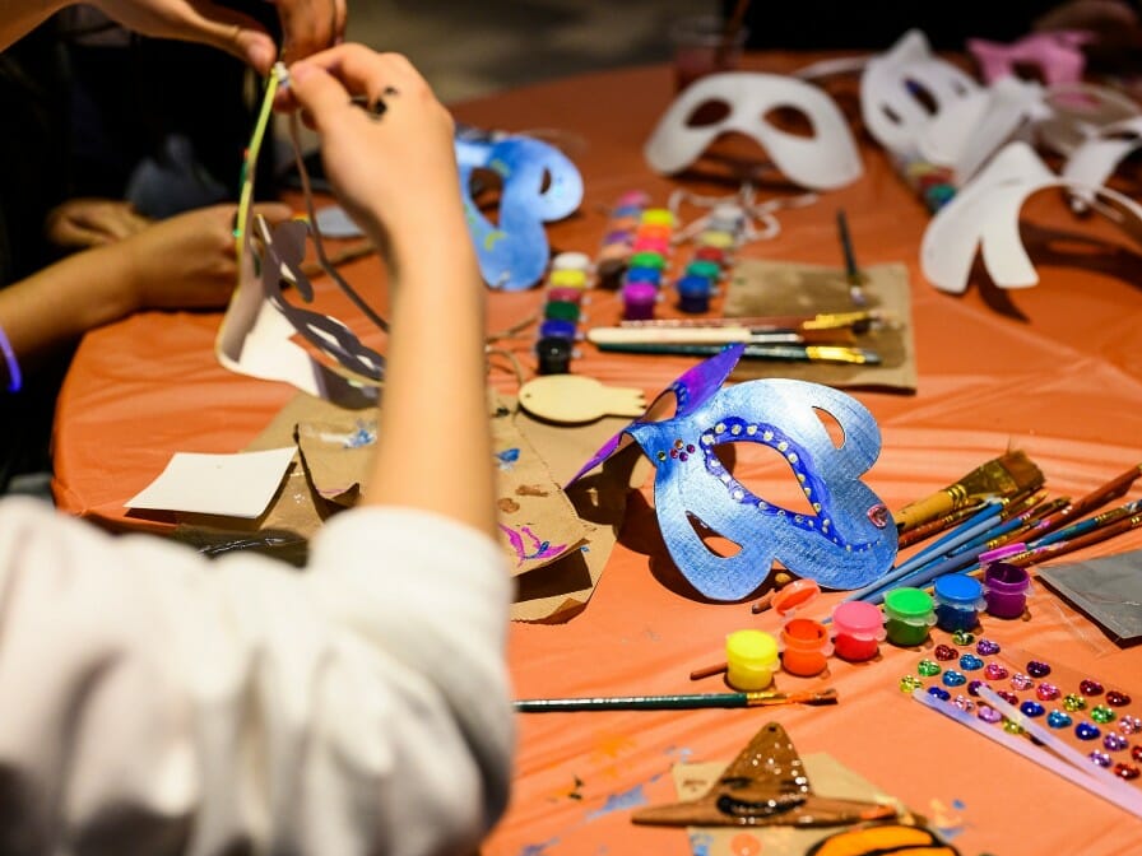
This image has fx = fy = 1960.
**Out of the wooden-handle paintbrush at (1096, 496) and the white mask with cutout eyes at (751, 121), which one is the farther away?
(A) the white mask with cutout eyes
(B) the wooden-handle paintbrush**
A

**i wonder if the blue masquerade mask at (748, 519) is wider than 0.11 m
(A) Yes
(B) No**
A

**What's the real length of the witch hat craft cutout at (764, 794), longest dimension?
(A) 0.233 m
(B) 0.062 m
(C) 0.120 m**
C

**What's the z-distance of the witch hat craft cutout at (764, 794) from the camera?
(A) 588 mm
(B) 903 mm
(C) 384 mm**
B

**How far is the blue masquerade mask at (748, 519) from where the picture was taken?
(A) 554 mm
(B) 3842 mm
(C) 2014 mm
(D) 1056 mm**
D

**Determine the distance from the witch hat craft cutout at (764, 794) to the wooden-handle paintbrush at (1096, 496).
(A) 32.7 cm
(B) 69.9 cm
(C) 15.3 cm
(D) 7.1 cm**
A

